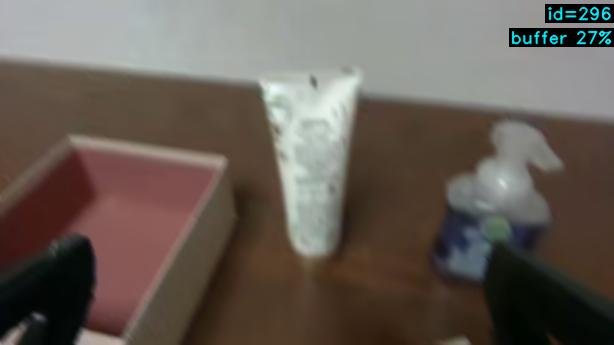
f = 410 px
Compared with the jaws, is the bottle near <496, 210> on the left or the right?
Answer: right
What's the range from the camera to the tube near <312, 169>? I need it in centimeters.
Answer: 32.8cm
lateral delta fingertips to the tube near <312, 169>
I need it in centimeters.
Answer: right 2.1cm
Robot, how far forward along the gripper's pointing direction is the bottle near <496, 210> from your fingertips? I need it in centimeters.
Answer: 19.3cm
